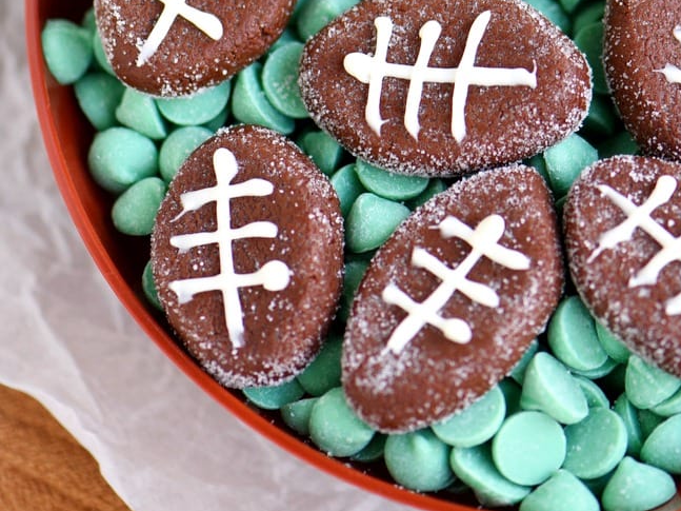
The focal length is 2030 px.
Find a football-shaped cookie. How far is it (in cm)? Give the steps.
Position in the image: (443, 77)
Opposite edges: (302, 75), (589, 83)
Span in pixels = sqrt((589 - 302)^2 + (83 - 75)^2) = 287 px
Real span ≈ 4.3 cm
Distance = focal length * real span / span in pixels = 2030 * 4.3 / 287 = 30.4 cm
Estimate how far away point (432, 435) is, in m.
0.30
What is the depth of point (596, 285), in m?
0.30
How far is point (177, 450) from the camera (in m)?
0.34
